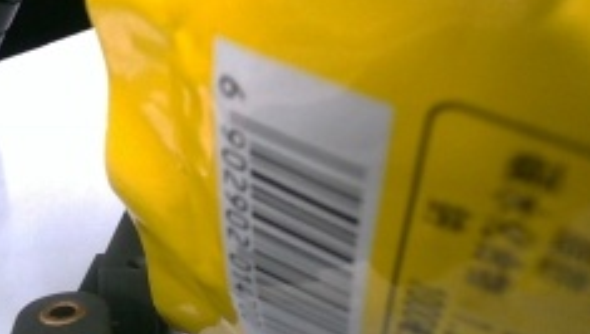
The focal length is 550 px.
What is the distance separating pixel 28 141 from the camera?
282 mm

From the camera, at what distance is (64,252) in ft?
0.76

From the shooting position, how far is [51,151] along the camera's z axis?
276 mm

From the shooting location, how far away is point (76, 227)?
23.9cm

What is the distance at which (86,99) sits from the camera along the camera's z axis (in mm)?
305

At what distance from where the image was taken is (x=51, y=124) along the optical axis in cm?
29.2

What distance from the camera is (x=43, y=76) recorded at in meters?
0.32

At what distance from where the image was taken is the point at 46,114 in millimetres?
298

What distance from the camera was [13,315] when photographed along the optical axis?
0.21 meters
